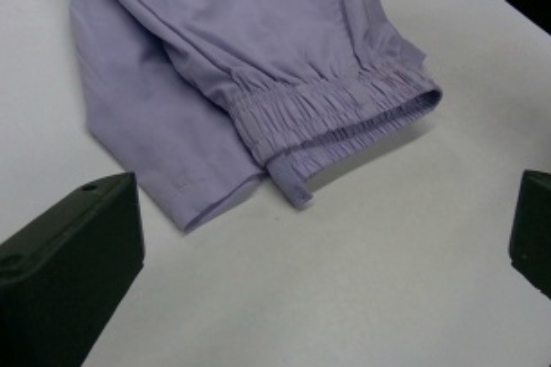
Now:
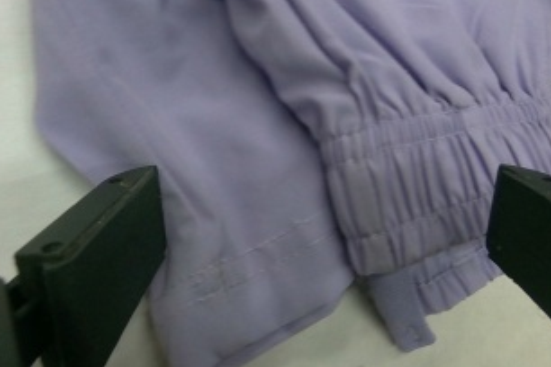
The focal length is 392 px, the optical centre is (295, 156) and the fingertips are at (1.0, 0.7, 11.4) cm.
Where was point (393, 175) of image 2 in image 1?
[263, 114]
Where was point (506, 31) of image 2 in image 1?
[321, 53]
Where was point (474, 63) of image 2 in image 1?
[301, 67]
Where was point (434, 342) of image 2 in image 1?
[312, 199]
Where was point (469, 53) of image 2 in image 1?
[297, 63]
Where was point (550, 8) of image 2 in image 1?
[345, 39]
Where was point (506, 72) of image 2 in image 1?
[323, 70]
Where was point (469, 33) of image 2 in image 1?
[298, 56]
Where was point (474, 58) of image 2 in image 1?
[301, 65]
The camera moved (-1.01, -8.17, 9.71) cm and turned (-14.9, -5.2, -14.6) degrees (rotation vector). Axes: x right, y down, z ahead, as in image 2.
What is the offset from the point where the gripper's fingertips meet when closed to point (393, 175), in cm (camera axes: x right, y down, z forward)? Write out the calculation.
Same point in image 1: (263, 114)
Lens distortion: small
Corrected for the turn = (263, 114) rotated by (14.9, 5.2, 14.6) degrees = (323, 4)
Shift in y = 4 − 175 = -171 px
Pixels from centre = 4 − 156 = -152 px
Depth = (focal length × move down − pixels from centre × move ahead) ÷ shift = (392 × (-8.17) − (-152) × 9.71) ÷ (-171) = (-3202.64 − (-1475.92)) ÷ (-171) = -1726.72 ÷ (-171) = 10.1 cm
Right of the camera = (x − centre x) × depth ÷ focal length = (393 − 295) × 10.1 ÷ 392 = 2.5 cm
Down from the camera = (y − centre y) × depth ÷ focal length = (175 − 156) × 10.1 ÷ 392 = 0.5 cm
From the fingertips = (right, down, depth) − fingertips = (2.5, 0.5, 10.1) − (1.0, 0.7, 11.4) = (1.5, -0.2, -1.3) cm
If I closed now, would that point be between the fingertips? yes
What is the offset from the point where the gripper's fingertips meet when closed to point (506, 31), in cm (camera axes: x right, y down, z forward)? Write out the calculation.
Same point in image 1: (321, 53)
Lens distortion: small
Corrected for the turn = (321, 53) rotated by (14.9, 5.2, 14.6) degrees = (404, -52)
Shift in x = 404 − 506 = -102 px
Pixels from centre = 404 − 295 = 109 px
Depth = (focal length × move right − pixels from centre × move ahead) ÷ shift = (392 × (-1.01) − 109 × 9.71) ÷ (-102) = (-395.92 − 1058.39) ÷ (-102) = -1454.31 ÷ (-102) = 14.3 cm
Right of the camera = (x − centre x) × depth ÷ focal length = (506 − 295) × 14.3 ÷ 392 = 7.7 cm
Down from the camera = (y − centre y) × depth ÷ focal length = (31 − 156) × 14.3 ÷ 392 = -4.6 cm
From the fingertips = (right, down, depth) − fingertips = (7.7, -4.6, 14.3) − (1.0, 0.7, 11.4) = (6.7, -5.3, 2.9) cm
If I closed now, would that point be between the fingertips? no
